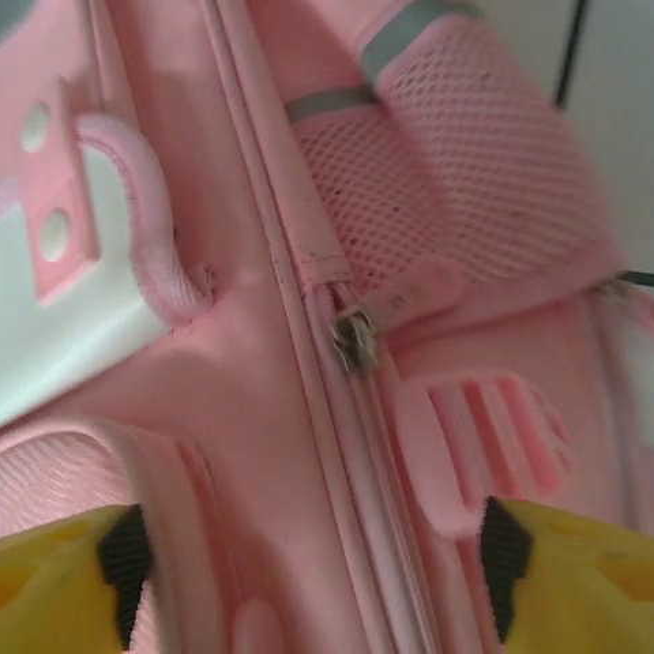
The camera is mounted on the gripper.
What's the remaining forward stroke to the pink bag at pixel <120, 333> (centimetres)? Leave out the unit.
4.8

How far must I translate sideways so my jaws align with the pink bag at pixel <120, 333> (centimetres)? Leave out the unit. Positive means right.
-4.6

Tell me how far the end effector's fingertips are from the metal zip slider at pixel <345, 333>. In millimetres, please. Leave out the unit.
44

